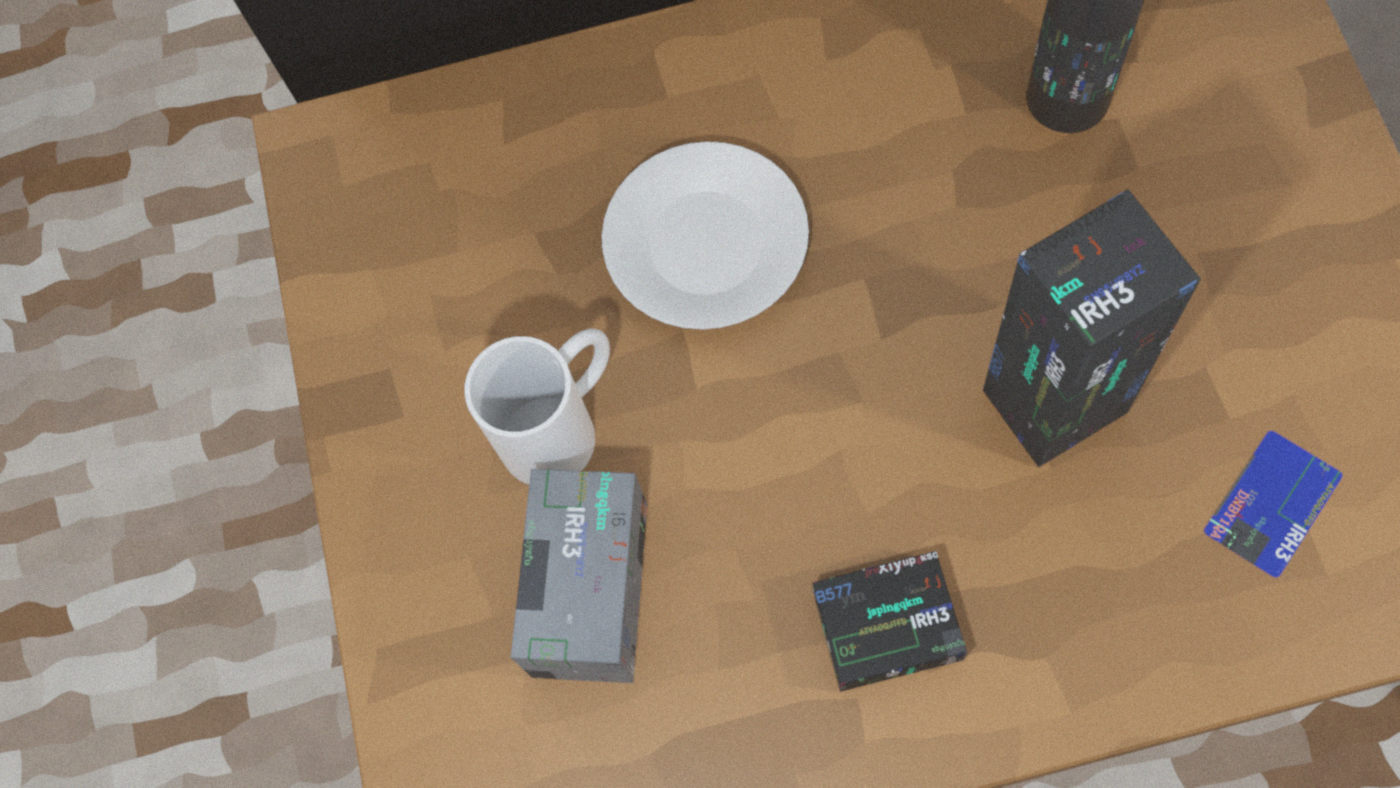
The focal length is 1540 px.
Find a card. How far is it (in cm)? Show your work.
Location: (1273, 503)
Edges: (1239, 555), (1306, 451)
Apparent size = sqrt((1306 - 1239)^2 + (555 - 451)^2) = 124 px
Real size: about 8.5 cm
Depth = focal length * real size / apparent size = 1540 * 8.5 / 124 = 105.6 cm
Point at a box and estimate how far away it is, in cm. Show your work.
Location: (888, 621)
Edges: (825, 637), (952, 604)
Apparent size = sqrt((952 - 825)^2 + (637 - 604)^2) = 131 px
Real size: about 8.2 cm
Depth = focal length * real size / apparent size = 1540 * 8.2 / 131 = 96.4 cm
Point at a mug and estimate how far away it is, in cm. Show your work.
Location: (530, 397)
Edges: (533, 338), (548, 469)
Apparent size = sqrt((548 - 533)^2 + (469 - 338)^2) = 132 px
Real size: about 8.7 cm
Depth = focal length * real size / apparent size = 1540 * 8.7 / 132 = 101.5 cm
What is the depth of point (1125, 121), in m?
1.102
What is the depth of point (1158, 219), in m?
1.073
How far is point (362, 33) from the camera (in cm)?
133.1
